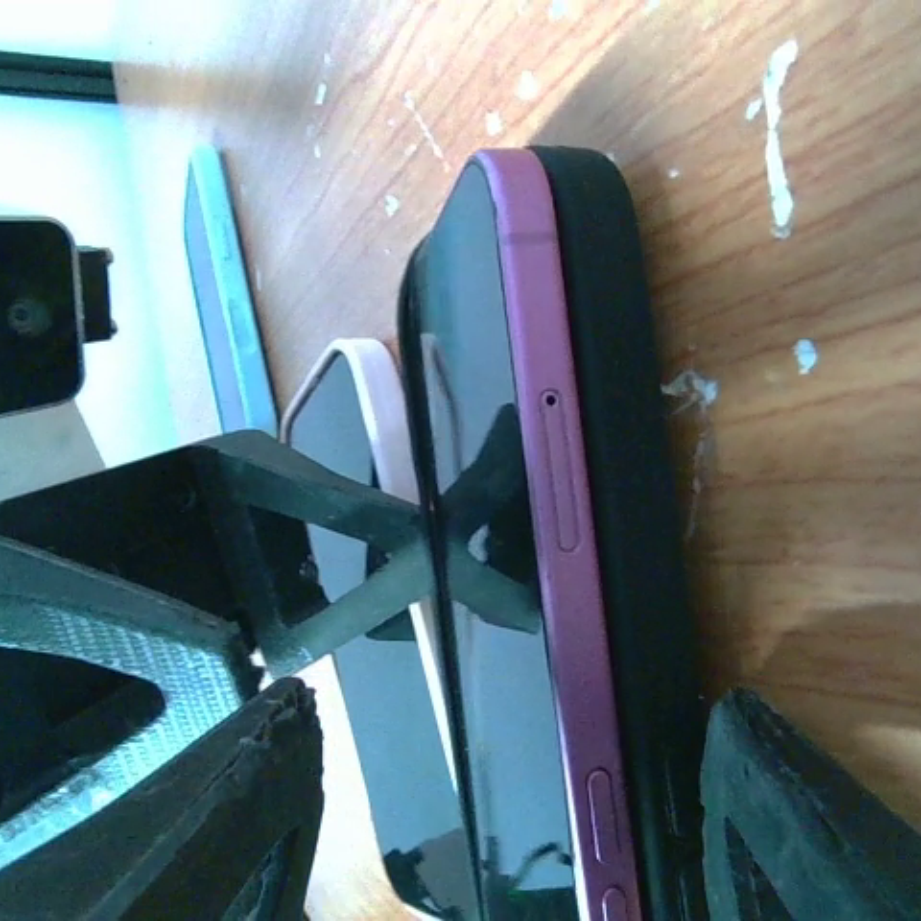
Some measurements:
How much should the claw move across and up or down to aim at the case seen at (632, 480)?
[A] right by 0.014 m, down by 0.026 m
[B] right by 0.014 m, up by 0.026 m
[B] right by 0.014 m, up by 0.026 m

